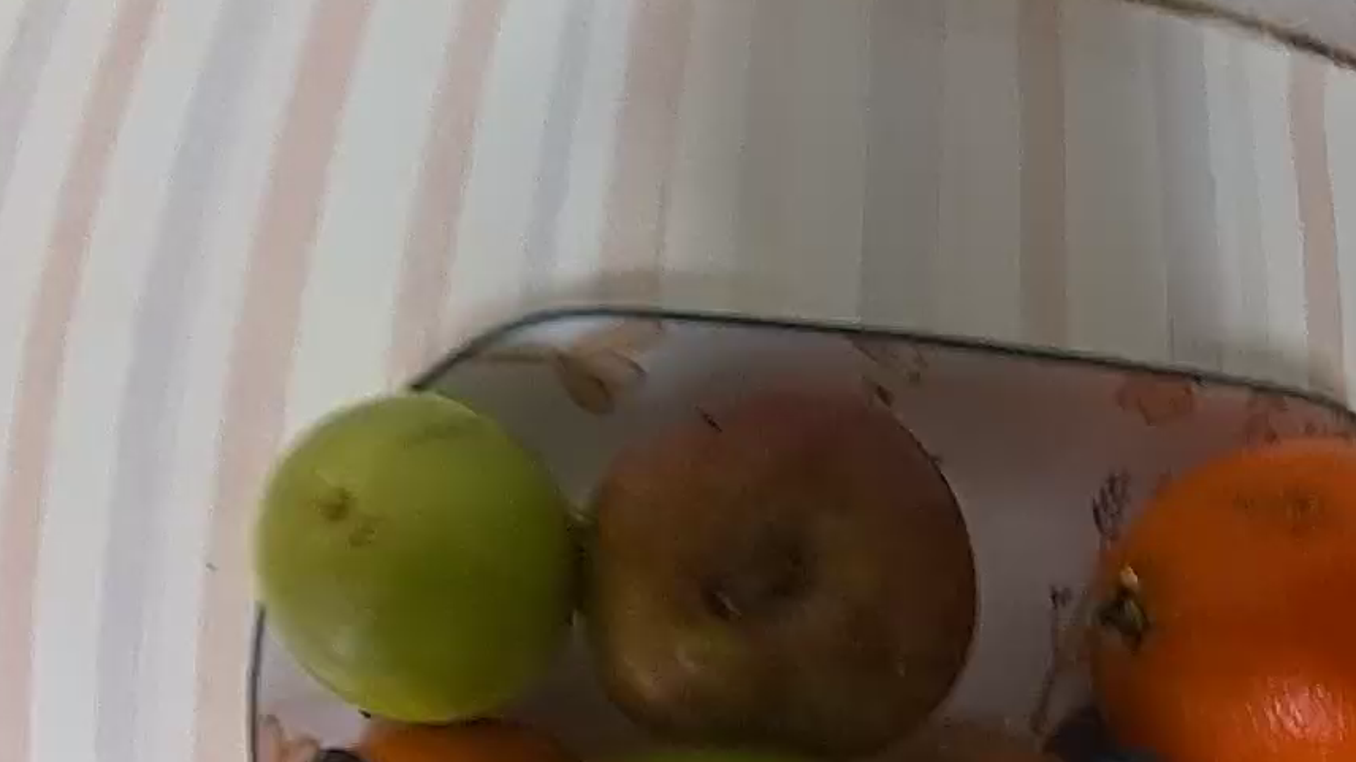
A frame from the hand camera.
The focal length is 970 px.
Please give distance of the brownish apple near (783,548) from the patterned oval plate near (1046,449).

approx. 81 mm

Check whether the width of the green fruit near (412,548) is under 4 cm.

no

